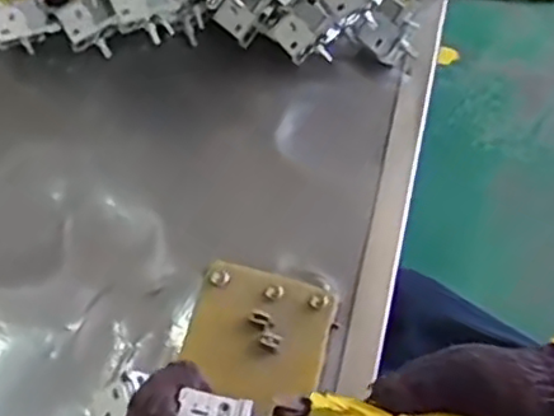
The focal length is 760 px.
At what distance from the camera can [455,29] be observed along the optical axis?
1673 millimetres

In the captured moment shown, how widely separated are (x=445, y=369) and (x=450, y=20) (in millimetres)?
1384

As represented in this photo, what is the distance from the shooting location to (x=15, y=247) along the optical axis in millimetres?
571

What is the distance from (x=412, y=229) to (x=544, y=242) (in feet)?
0.89

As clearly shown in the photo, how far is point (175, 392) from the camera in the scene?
16.04 inches

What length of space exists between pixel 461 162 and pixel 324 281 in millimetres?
1013

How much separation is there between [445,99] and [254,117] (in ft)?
3.21

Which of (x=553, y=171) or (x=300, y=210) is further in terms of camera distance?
(x=553, y=171)

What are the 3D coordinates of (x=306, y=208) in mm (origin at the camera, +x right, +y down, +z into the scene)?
(24, 0, 621)

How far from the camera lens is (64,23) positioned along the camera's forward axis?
652 mm

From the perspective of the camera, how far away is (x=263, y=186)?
2.232ft

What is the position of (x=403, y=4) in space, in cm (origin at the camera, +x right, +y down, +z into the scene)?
(10.6, -17.1, 64.3)

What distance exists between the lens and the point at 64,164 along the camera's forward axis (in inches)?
24.19

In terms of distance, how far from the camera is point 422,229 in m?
1.46

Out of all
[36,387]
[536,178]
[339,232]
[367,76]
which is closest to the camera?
[36,387]

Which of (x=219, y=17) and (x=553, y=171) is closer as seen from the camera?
(x=219, y=17)

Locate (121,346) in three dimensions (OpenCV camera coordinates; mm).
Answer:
(-110, 98, 539)

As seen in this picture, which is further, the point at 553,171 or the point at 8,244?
the point at 553,171

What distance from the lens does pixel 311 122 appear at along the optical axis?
636 millimetres

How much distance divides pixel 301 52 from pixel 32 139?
0.768 ft

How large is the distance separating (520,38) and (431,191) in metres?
0.47

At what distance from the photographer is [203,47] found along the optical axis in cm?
67.4

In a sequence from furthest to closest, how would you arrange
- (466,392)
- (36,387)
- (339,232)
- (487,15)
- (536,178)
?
(487,15)
(536,178)
(339,232)
(36,387)
(466,392)
